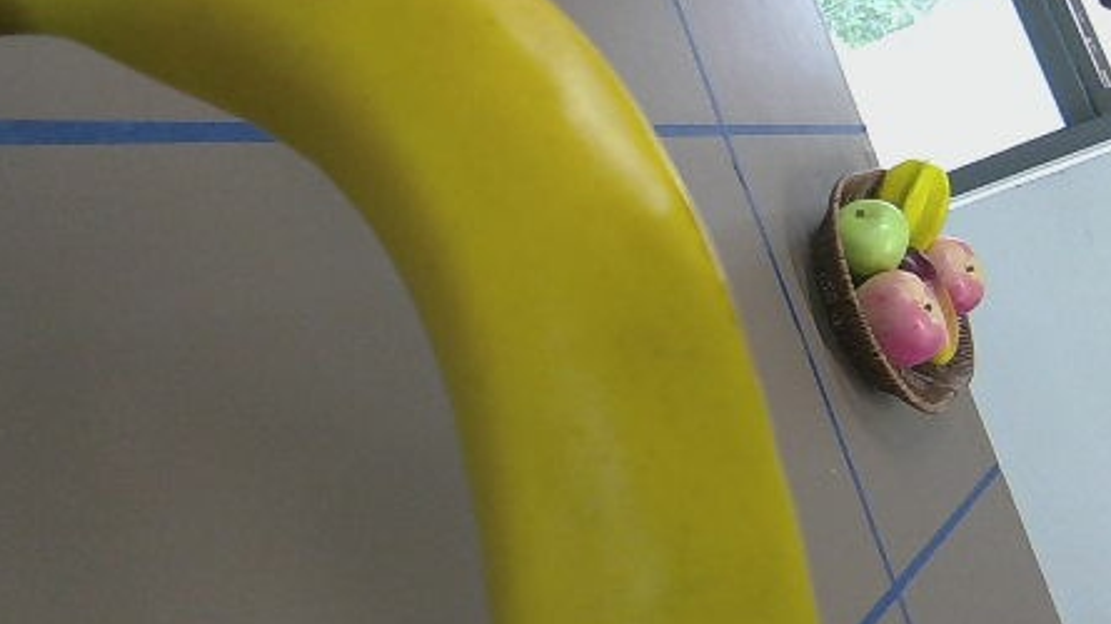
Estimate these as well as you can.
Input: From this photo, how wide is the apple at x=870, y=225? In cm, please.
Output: 6.0 cm
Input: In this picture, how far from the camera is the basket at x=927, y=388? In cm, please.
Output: 107.5 cm
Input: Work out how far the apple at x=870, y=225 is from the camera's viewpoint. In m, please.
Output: 1.038 m
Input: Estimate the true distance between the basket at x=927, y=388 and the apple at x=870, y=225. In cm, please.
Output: 16.8 cm
